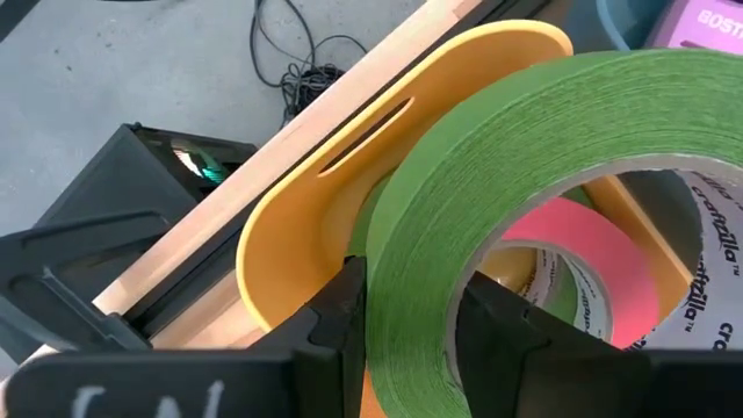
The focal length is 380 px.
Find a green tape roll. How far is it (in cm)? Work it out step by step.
Position in the image: (594, 115)
Endpoints: (367, 341), (709, 51)
Size in the image = √((709 - 367)² + (341 - 51)²) = 448 px
Real size ≈ 9.0 cm
Depth = focal length · real size / size in the image = 380 · 9.0 / 448 = 7.6 cm
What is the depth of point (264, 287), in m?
0.14
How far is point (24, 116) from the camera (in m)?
1.11
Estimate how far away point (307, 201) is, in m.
0.16
